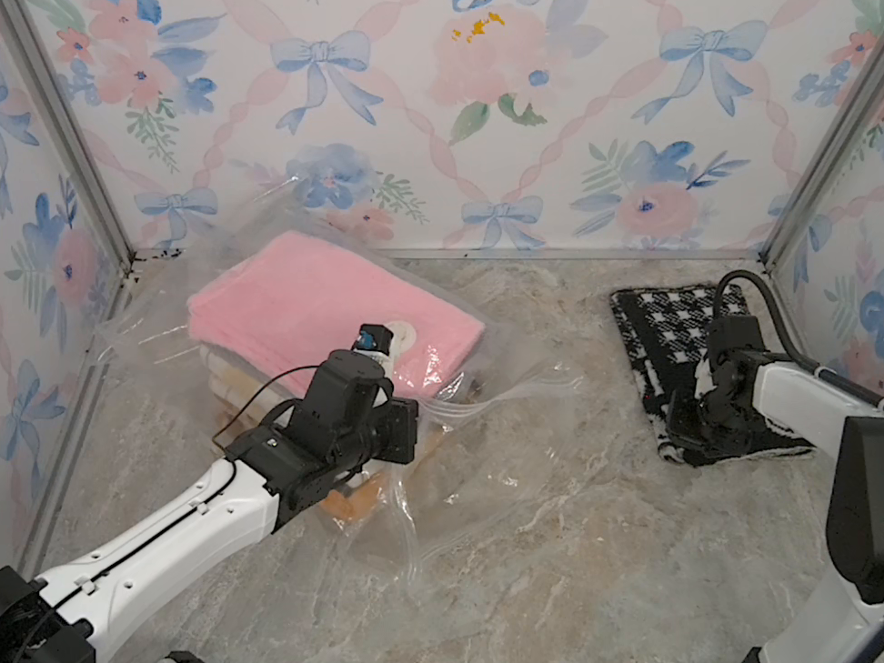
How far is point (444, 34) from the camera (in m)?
0.962
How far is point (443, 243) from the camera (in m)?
1.264
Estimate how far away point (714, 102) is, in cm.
104.3
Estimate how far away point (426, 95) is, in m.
1.034
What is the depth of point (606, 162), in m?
1.133
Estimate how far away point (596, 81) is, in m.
1.020
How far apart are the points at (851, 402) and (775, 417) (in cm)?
9.8
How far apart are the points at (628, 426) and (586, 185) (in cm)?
42.0
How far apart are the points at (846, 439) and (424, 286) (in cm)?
55.8
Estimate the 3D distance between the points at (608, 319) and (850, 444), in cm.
62.9
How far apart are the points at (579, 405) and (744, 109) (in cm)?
52.3
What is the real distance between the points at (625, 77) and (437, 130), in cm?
29.2
